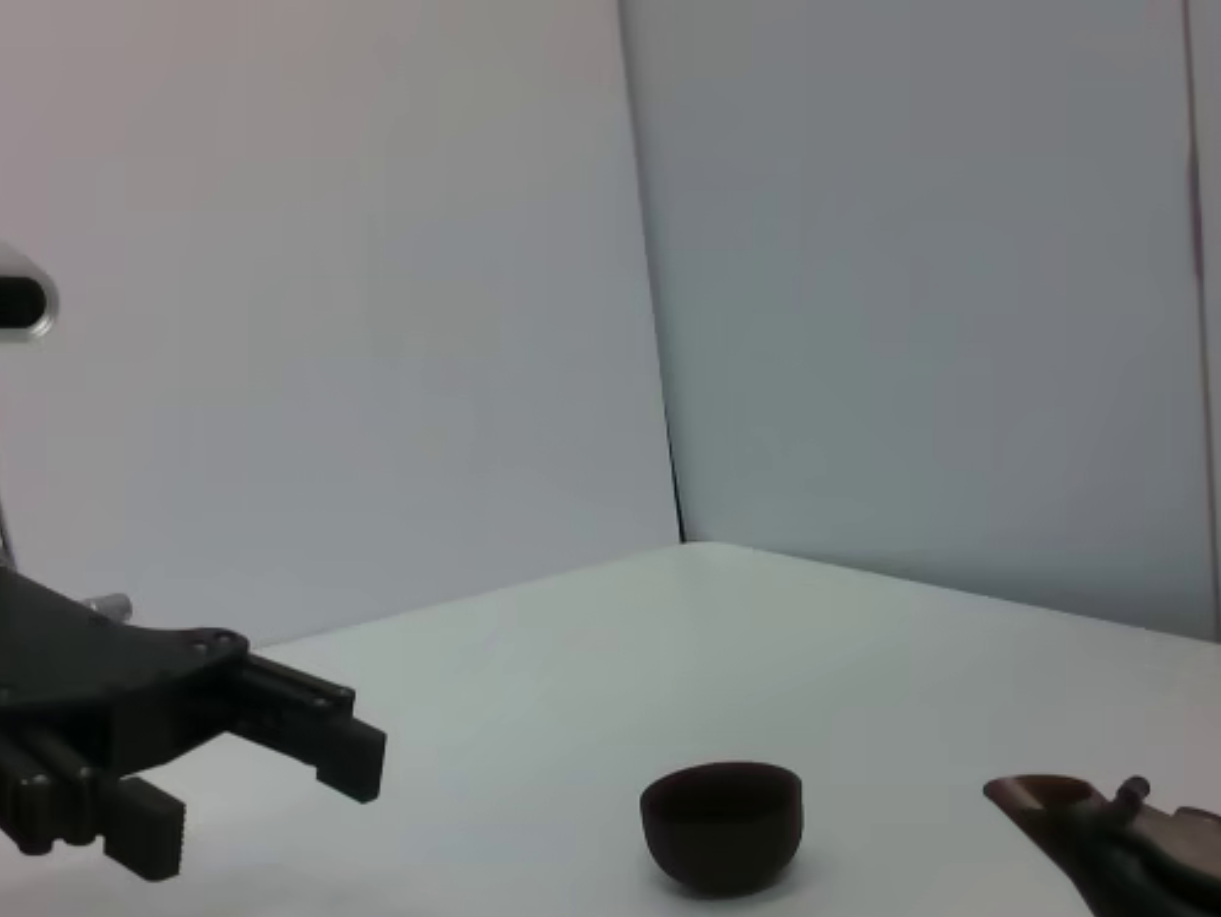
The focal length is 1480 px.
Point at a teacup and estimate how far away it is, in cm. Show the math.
Location: (724, 825)
Edge pixels: (643, 831), (800, 831)
Span in pixels = 800 - 643 = 157 px
Actual span ≈ 4.8 cm
Depth = focal length × actual span / span in pixels = 1480 × 4.8 / 157 = 45.2 cm
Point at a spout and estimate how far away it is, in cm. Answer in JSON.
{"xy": [1099, 825], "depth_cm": 25.2}
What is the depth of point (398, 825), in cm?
54.6
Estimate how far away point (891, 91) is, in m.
0.725
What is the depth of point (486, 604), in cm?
86.8
